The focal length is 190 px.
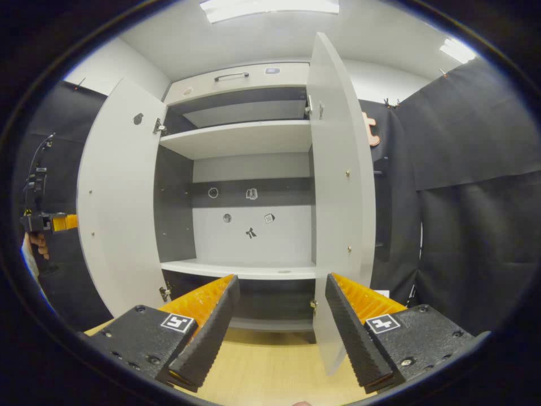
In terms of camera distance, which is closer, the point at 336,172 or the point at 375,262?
the point at 336,172

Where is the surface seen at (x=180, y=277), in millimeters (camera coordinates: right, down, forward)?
(-121, 110, 200)

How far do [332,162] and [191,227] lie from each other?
23.6cm

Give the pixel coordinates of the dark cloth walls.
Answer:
(483,197)

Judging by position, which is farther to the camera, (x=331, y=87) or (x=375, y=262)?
(x=375, y=262)

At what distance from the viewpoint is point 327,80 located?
7.9 cm

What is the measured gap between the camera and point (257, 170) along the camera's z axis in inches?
10.25

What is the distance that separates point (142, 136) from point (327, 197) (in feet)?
0.613

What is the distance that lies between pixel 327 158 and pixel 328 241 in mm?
61

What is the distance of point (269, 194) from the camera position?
0.848 ft

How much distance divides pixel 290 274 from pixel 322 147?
133 mm

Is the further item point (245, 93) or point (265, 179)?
point (265, 179)

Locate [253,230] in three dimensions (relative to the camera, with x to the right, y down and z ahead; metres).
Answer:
(-0.025, 0.045, 0.259)

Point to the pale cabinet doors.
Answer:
[116, 197]

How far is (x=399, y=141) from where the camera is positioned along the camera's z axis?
0.320 m

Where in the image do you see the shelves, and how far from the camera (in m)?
(240, 137), 0.189 m

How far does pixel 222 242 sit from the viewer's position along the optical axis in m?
0.260

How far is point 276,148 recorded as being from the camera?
0.771 ft

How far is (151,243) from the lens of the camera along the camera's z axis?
6.34 inches

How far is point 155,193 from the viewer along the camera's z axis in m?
0.174
